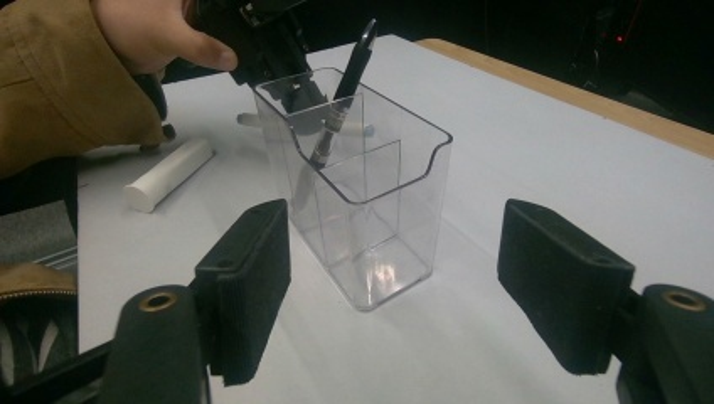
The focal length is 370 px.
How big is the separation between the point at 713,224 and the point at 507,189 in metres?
0.145

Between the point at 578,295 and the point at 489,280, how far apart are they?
176 mm

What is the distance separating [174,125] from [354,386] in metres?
0.360

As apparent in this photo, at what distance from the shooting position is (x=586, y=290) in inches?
2.70

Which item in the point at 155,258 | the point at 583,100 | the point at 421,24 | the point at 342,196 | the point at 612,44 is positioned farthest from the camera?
the point at 612,44

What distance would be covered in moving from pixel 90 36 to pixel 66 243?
1.227 m

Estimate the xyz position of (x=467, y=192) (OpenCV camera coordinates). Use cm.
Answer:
(9.3, -0.8, 30.8)

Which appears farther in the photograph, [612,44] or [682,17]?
[612,44]

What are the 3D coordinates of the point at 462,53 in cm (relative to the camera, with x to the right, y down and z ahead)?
(18.3, -25.9, 63.4)

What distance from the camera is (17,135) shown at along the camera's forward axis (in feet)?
0.984

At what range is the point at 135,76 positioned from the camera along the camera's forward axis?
325 mm

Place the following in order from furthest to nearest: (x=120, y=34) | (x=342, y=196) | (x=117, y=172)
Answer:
(x=117, y=172)
(x=120, y=34)
(x=342, y=196)

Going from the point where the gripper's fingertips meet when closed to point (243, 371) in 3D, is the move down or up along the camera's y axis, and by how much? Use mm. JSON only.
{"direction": "down", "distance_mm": 27}

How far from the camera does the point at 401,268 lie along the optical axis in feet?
0.706

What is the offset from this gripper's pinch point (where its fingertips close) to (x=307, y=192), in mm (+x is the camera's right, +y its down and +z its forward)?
(-38, -12, 101)

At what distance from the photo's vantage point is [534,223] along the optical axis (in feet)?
0.281

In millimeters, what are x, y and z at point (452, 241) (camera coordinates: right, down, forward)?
(69, 29, 265)

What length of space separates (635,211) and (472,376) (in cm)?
20.2

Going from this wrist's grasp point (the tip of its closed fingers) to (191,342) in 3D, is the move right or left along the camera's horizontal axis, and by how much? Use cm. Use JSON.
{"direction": "left", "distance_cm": 3.4}

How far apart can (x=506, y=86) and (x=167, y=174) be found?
41.2cm

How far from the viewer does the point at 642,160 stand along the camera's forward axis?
0.337 m

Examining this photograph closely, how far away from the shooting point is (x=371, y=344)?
0.207 metres

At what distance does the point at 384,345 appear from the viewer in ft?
0.675

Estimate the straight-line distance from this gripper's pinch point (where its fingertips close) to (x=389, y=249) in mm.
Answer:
87

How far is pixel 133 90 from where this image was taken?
0.314 metres

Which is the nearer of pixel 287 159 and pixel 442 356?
pixel 442 356
